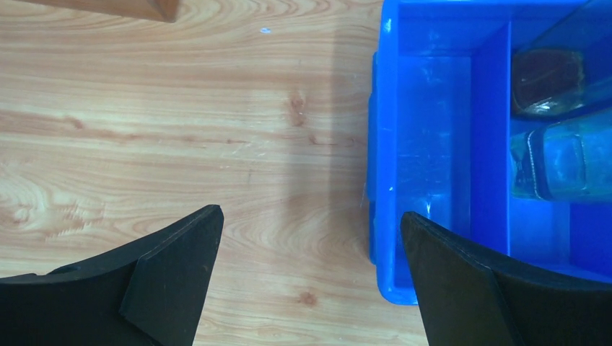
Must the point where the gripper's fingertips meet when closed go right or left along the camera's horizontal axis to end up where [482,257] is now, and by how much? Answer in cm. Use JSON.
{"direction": "right", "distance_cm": 4.9}

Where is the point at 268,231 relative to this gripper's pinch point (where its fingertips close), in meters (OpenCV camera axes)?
(-0.038, 0.031, 0.131)

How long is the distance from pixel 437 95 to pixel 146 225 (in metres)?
0.288

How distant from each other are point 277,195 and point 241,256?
0.064 m

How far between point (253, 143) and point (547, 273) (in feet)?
0.792

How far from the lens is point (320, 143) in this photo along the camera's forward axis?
28.0 centimetres

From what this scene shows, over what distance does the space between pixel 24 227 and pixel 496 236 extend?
1.354 ft

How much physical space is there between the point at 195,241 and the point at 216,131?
0.610 feet

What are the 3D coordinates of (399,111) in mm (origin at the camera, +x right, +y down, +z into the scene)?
(77, -57, 274)

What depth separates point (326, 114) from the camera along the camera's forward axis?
0.921ft

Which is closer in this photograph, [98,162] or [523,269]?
[523,269]

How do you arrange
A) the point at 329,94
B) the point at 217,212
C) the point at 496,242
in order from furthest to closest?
the point at 329,94, the point at 496,242, the point at 217,212

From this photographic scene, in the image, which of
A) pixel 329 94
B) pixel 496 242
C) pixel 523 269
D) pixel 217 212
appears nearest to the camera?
pixel 523 269

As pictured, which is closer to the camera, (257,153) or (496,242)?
(496,242)

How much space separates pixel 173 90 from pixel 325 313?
0.247m

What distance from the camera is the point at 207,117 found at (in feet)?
0.941

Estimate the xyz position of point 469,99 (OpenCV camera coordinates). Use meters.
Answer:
(0.138, -0.067, 0.271)

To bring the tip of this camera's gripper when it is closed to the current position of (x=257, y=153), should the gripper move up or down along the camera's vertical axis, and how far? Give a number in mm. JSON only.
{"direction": "up", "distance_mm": 39}

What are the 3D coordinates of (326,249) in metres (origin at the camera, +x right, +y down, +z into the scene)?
(0.013, 0.065, 0.277)

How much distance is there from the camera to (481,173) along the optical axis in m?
0.247

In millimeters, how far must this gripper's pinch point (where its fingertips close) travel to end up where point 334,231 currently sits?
133

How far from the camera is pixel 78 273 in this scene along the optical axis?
0.224 ft

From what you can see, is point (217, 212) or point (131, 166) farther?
point (131, 166)

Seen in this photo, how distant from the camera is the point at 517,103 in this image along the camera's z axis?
0.242 m

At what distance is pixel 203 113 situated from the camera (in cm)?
28.7

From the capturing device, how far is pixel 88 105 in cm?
29.3

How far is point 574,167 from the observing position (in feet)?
0.642
